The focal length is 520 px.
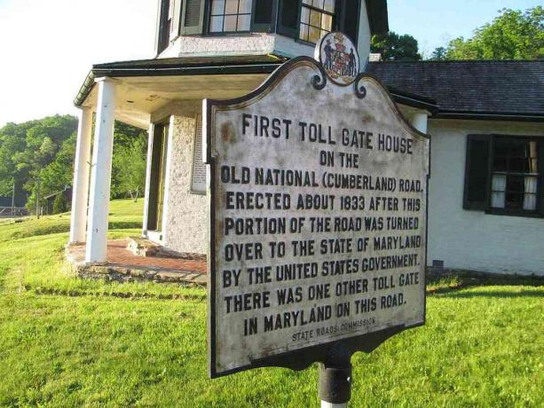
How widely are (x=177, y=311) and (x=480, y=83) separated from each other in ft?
31.0

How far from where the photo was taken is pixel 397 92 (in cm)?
863

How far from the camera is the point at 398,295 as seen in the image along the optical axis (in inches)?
116

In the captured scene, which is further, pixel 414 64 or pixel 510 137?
pixel 414 64

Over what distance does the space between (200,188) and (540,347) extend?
6947 millimetres

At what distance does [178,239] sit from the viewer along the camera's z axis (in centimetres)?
1071

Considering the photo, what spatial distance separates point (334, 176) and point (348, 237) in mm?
324

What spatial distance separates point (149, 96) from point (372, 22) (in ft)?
23.7

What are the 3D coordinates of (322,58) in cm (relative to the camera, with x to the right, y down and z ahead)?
(25, -73, 260)

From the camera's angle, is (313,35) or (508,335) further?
(313,35)

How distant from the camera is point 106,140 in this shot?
8.64 m

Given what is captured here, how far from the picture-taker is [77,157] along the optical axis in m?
12.4

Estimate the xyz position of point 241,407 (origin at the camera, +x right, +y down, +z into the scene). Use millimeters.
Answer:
(-226, 1523, 3883)

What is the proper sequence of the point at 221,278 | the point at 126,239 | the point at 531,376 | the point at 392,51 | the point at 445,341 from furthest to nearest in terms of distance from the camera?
the point at 392,51, the point at 126,239, the point at 445,341, the point at 531,376, the point at 221,278

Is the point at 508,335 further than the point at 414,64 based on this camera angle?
No

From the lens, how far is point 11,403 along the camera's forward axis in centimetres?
400

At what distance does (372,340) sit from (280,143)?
1240 mm

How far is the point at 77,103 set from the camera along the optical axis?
1202 cm

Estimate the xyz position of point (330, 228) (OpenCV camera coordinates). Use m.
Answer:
(0.29, 0.12, 2.59)

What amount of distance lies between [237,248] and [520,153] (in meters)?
10.5

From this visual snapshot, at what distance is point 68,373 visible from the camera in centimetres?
446

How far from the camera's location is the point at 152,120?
12.6 metres

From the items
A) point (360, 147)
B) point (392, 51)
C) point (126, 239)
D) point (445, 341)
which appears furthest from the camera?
point (392, 51)
